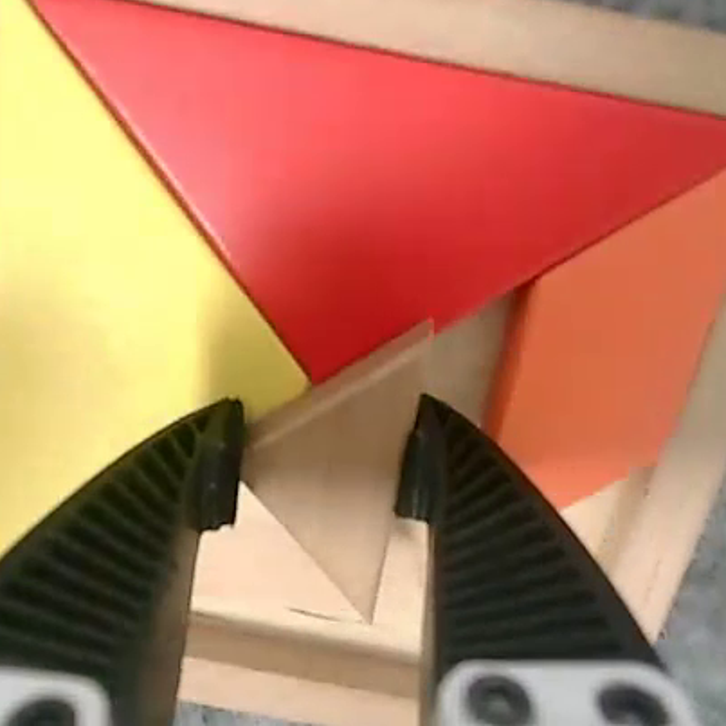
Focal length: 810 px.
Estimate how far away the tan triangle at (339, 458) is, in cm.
12.3
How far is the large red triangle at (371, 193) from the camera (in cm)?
11.6
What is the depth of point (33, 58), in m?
0.111
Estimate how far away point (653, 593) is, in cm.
13.0
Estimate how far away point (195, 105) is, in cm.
11.2
